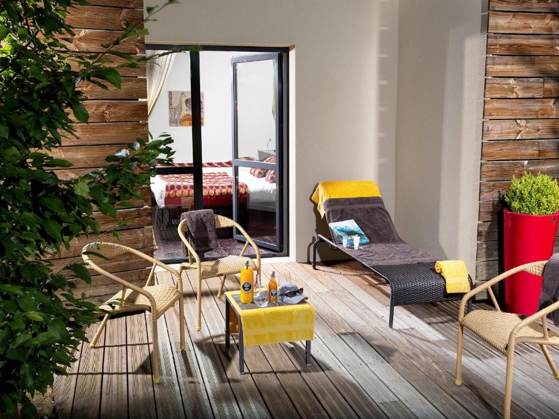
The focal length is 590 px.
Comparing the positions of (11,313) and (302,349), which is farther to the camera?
(302,349)

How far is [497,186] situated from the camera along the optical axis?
4944 millimetres

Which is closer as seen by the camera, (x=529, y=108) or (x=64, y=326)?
(x=64, y=326)

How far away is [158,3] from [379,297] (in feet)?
11.4

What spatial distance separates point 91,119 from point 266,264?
274cm

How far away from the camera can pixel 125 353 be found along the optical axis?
4.07m

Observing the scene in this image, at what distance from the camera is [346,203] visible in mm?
6033

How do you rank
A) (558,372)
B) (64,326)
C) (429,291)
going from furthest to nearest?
(429,291)
(558,372)
(64,326)

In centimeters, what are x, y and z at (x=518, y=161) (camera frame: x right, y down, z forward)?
(202, -40, 495)

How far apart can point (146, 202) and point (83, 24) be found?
140cm

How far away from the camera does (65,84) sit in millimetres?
1413

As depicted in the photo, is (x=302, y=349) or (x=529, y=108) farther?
(x=529, y=108)

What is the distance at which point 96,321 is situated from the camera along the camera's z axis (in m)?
1.61

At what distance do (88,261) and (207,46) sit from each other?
3034 millimetres

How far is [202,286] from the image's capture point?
5619mm

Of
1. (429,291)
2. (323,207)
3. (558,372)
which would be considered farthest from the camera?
(323,207)

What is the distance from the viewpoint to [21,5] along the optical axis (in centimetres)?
164

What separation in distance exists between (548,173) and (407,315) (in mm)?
1728

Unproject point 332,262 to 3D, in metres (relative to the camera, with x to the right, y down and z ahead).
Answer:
(0.59, 0.59, 6.54)

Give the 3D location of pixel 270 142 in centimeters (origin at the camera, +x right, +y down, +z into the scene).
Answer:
(-10, -75, 657)

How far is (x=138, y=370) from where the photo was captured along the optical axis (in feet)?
12.5

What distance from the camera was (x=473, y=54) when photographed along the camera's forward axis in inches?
193

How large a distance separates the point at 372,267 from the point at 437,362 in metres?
1.13
